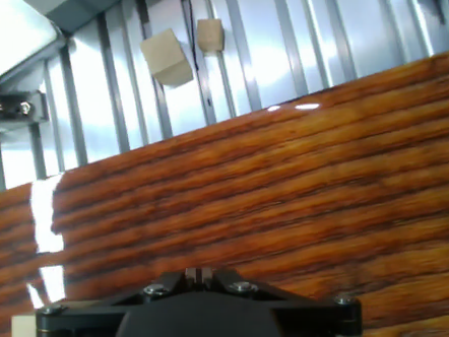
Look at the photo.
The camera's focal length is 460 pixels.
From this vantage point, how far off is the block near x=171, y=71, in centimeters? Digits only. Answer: 37.8
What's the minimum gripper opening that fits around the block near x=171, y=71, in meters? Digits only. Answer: 0.031
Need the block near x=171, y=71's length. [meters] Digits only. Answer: 0.046
